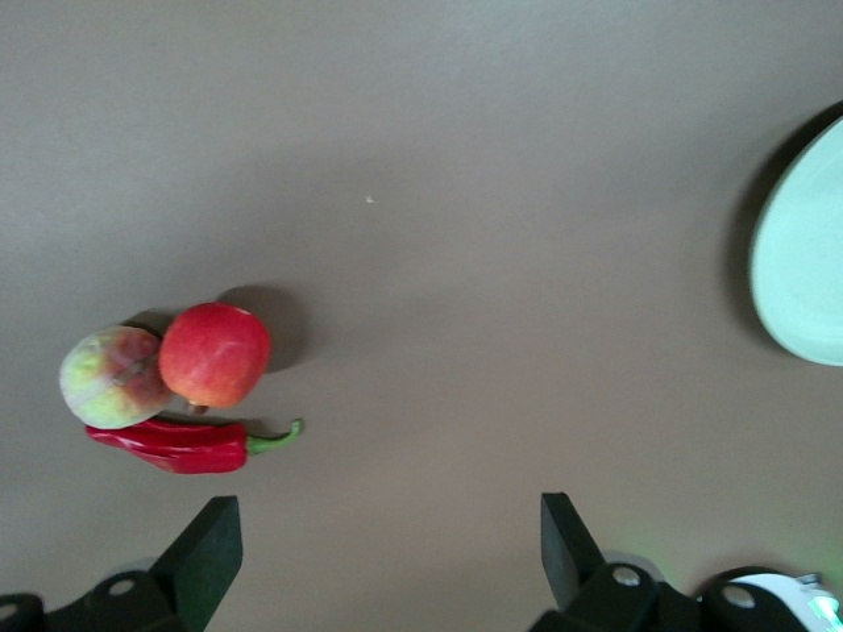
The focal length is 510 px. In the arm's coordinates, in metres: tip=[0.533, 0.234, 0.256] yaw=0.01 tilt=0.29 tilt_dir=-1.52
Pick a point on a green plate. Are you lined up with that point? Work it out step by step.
Green plate: pixel (797, 246)
Going straight down, the gripper lands at: (402, 262)
Error right in the image: about 0.315 m
Error up in the image: about 0.009 m
Image right, in the arm's axes = (cos(yaw), sin(yaw)) = (cos(0.01), sin(0.01)) = (1.000, 0.010)
Image up, in the arm's axes = (-sin(yaw), cos(yaw)) = (-0.010, 1.000)
Move = error right * image right + error up * image up = 0.315 * (1.000, 0.010) + 0.009 * (-0.010, 1.000) = (0.315, 0.012) m
Goal = tip + move = (0.533, 0.234) + (0.315, 0.012) = (0.848, 0.246) m
Distance to move = sqrt(0.315^2 + 0.012^2) = 0.315 m
Lined up (within 0.02 m)? 0.315 >= 0.02, so no
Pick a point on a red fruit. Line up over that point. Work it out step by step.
Red fruit: pixel (215, 348)
Going straight down, the gripper lands at: (402, 262)
Error right in the image: about -0.132 m
Error up in the image: about -0.041 m
Image right, in the arm's axes = (cos(yaw), sin(yaw)) = (cos(0.01), sin(0.01)) = (1.000, 0.010)
Image up, in the arm's axes = (-sin(yaw), cos(yaw)) = (-0.010, 1.000)
Move = error right * image right + error up * image up = -0.132 * (1.000, 0.010) + (-0.041) * (-0.010, 1.000) = (-0.132, -0.042) m
Goal = tip + move = (0.533, 0.234) + (-0.132, -0.042) = (0.401, 0.192) m
Distance to move = sqrt((-0.132)^2 + (-0.042)^2) = 0.139 m
Lined up to begin with (within 0.02 m)? 0.139 >= 0.02, so no
